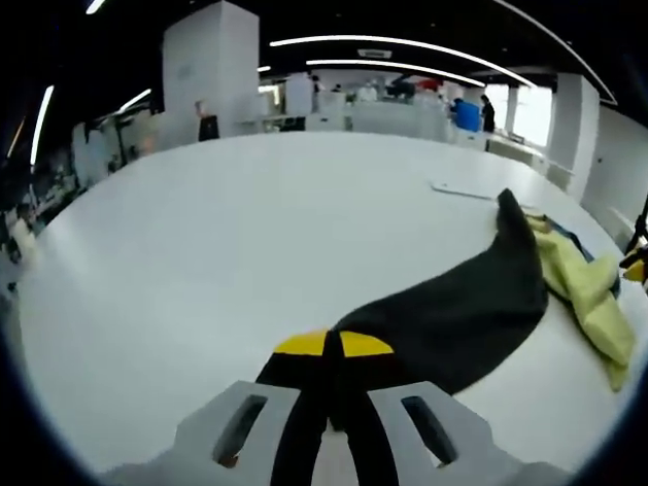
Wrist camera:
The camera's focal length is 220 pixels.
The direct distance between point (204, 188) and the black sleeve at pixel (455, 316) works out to 0.52 metres.
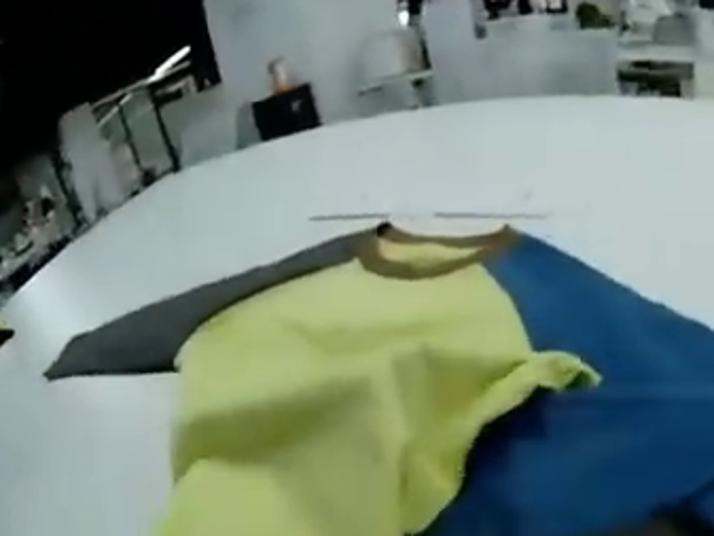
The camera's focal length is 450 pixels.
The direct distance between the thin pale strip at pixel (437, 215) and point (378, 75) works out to 2.54 metres.
